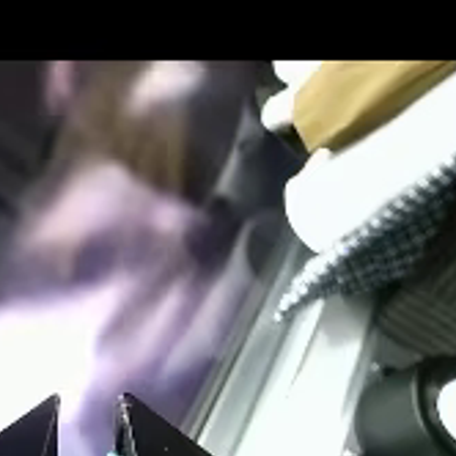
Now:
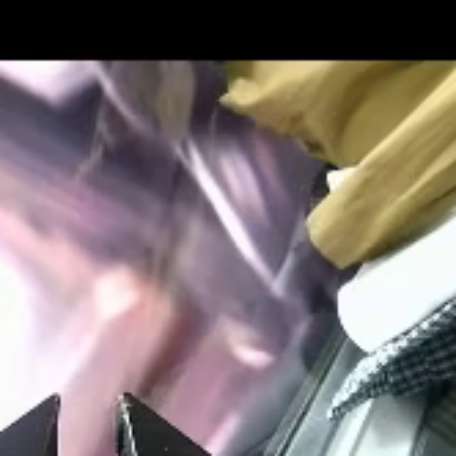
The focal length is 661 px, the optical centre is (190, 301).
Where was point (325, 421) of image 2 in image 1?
[276, 323]
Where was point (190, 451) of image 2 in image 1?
on the gripper
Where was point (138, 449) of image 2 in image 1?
on the gripper
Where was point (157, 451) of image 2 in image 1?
on the gripper
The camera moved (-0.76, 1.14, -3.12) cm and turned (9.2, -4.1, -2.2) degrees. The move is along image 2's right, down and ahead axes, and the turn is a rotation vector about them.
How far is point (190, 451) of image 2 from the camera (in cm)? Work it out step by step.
Match in image 1: it moves with the camera, so can't triangulate
Estimated depth ≈ 12.4 cm
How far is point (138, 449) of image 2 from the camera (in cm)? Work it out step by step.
Match in image 1: it moves with the camera, so can't triangulate
Estimated depth ≈ 12.8 cm
